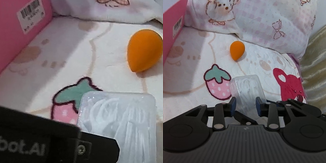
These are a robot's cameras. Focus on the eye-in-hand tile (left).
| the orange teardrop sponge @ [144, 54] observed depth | 0.192 m |
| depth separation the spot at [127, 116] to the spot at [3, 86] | 0.103 m |
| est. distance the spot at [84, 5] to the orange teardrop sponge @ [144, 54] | 0.123 m |
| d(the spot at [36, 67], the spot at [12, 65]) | 0.034 m |
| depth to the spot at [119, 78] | 0.202 m |
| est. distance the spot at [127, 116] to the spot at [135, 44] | 0.093 m |
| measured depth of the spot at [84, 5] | 0.273 m |
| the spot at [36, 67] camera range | 0.237 m |
